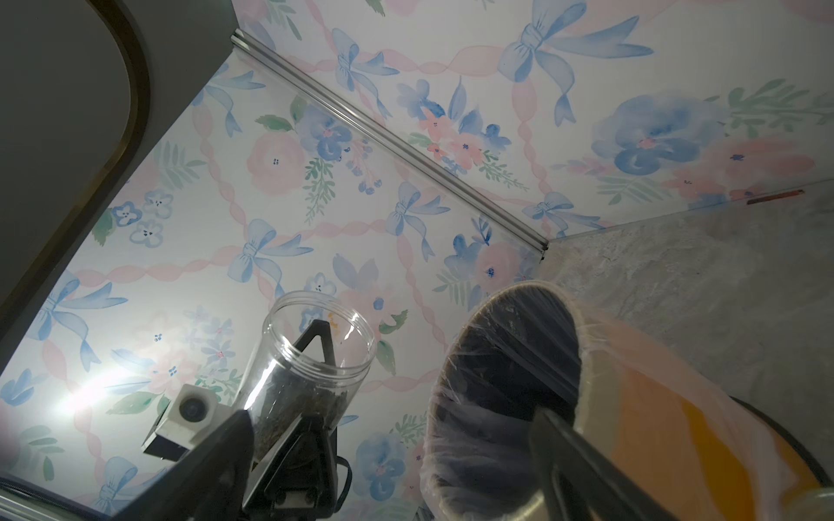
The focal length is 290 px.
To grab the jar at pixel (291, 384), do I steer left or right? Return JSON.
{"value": "left"}
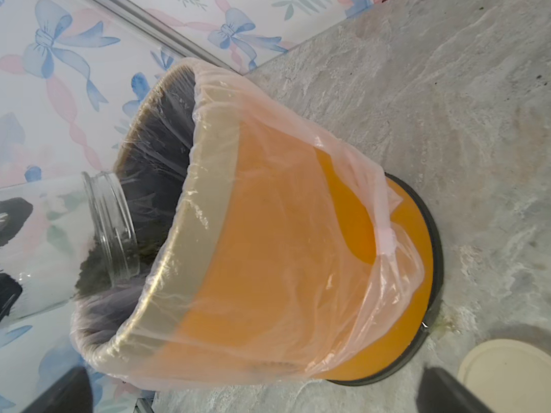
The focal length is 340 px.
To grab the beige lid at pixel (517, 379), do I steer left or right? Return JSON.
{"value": "right"}
